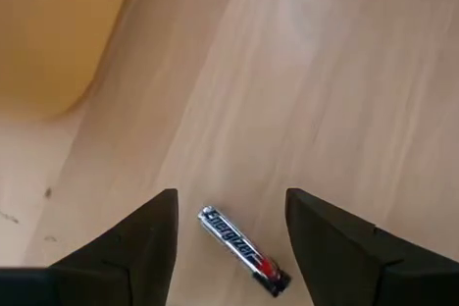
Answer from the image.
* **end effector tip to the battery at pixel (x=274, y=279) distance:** 0.038 m
